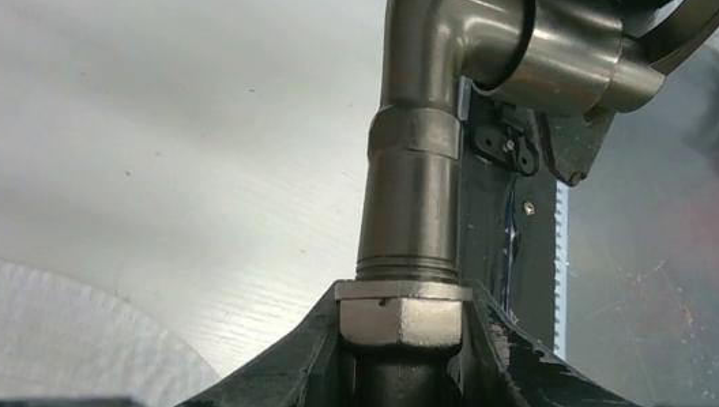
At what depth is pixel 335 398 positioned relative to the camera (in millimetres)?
96

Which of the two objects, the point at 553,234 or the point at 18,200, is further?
the point at 553,234

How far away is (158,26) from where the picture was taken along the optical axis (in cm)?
37.4

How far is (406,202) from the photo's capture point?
0.111m

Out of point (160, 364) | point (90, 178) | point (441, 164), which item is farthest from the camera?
point (90, 178)

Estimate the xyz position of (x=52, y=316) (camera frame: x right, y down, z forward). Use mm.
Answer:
(-145, 54, 293)

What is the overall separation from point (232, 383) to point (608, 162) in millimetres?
552

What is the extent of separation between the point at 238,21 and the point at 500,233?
0.811 ft

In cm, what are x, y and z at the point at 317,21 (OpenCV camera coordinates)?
(-2.9, -13.4, 44.0)

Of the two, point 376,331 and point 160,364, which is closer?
point 376,331

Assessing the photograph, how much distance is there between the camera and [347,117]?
0.425 metres

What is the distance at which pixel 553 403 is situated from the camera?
0.072 meters

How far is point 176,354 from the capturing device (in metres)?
0.311

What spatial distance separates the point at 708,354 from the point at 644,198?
169mm

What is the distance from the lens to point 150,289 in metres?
0.322

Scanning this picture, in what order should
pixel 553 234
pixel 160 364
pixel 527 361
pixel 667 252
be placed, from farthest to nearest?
1. pixel 667 252
2. pixel 553 234
3. pixel 160 364
4. pixel 527 361

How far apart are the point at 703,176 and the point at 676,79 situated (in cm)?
12.8

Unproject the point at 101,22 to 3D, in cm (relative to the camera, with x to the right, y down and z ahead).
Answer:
(-14.8, -10.4, 35.6)

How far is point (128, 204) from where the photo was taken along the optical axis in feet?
1.086

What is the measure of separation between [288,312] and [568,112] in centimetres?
24.3

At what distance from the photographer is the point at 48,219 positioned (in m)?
0.309

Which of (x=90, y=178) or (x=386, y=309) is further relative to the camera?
(x=90, y=178)

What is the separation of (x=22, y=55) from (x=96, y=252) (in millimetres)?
113
